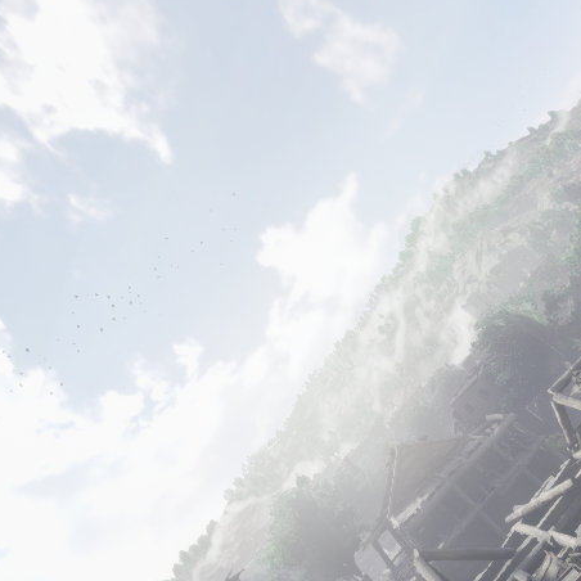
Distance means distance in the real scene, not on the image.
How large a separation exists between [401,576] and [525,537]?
11815 mm

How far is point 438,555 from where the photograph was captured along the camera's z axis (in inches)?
634

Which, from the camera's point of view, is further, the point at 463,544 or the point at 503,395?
the point at 503,395

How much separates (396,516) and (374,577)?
39.7 metres

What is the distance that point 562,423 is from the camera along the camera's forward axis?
1830 cm

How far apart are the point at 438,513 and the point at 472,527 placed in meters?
2.32

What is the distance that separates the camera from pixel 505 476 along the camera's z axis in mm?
26480

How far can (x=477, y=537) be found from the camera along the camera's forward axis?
88.0ft

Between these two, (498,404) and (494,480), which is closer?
(494,480)

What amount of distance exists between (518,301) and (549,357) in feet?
18.1

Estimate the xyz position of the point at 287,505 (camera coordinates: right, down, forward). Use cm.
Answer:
(-23, 2119, 3852)

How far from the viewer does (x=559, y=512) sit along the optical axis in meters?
16.9

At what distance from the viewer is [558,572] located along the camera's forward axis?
12670 mm

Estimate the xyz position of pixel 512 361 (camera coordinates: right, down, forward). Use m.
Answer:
(19.44, 6.39, 34.90)

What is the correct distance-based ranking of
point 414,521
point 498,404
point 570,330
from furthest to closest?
1. point 498,404
2. point 570,330
3. point 414,521

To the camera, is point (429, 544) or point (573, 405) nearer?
point (573, 405)

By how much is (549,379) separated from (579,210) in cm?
1910

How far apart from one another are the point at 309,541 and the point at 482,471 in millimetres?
17087

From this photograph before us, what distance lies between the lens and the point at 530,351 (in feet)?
114

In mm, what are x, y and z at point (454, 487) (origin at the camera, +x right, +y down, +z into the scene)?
(11320, 13656, 26846)

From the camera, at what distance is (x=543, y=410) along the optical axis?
3649 centimetres

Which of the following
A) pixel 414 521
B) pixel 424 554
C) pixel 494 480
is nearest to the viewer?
pixel 424 554

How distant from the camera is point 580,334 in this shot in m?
34.3
